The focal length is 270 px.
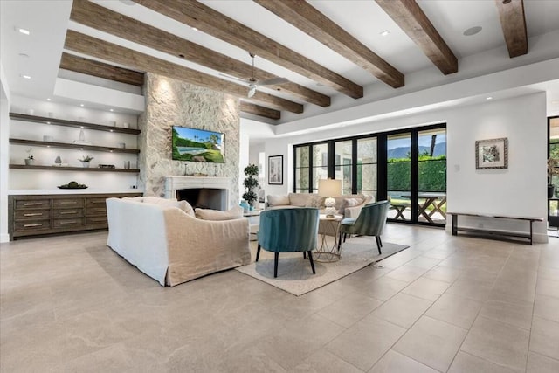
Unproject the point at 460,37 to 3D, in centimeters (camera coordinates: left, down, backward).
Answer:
(-327, -268, -493)

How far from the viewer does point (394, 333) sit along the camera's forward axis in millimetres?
2010

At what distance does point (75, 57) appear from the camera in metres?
5.64

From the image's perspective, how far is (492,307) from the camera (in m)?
2.41

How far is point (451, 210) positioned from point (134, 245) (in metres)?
6.46

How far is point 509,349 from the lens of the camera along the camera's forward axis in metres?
1.81

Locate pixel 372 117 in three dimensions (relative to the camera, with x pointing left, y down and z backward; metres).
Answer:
(-2.44, -1.81, -7.16)

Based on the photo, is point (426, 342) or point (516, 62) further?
point (516, 62)

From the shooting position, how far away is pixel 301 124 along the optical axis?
896cm

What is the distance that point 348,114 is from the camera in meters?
7.58

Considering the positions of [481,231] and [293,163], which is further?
[293,163]

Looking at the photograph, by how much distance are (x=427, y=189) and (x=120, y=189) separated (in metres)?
7.54

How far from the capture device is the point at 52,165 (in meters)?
5.79

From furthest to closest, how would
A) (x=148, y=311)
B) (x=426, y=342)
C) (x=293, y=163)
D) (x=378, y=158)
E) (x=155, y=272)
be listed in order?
(x=293, y=163)
(x=378, y=158)
(x=155, y=272)
(x=148, y=311)
(x=426, y=342)

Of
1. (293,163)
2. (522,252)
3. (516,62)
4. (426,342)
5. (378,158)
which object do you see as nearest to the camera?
(426,342)

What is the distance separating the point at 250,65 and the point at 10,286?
5213mm

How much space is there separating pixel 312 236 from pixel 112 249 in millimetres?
3397

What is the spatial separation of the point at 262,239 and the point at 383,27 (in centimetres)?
402

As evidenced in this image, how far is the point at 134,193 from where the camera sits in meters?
6.31

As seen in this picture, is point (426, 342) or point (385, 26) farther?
point (385, 26)

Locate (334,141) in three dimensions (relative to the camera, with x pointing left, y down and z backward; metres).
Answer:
(-1.85, -1.52, -9.14)

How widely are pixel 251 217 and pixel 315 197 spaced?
1.96m

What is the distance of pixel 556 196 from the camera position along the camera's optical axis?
653 cm
